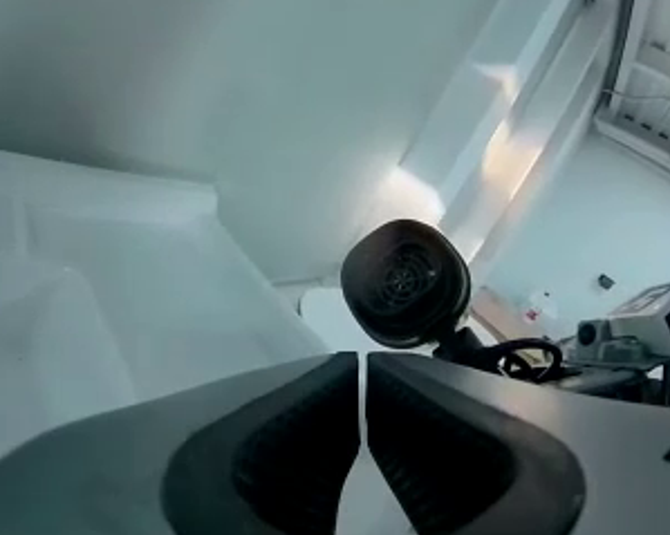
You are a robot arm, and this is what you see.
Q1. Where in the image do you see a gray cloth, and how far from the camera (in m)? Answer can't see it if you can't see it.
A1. can't see it

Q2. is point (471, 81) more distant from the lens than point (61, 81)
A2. Yes

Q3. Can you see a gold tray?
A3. No

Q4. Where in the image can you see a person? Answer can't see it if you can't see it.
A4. can't see it

